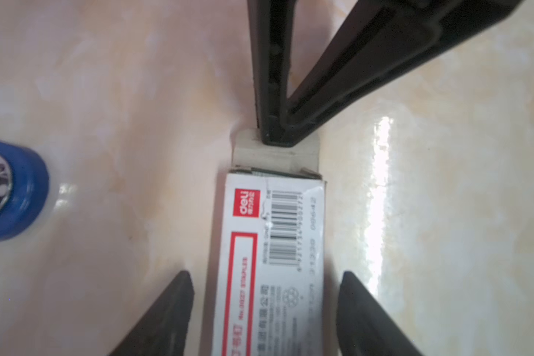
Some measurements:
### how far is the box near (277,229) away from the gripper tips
2.2 centimetres away.

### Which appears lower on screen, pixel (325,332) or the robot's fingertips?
Pixel (325,332) is lower in the 2D image.

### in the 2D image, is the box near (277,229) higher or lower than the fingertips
The box near (277,229) is higher in the 2D image.

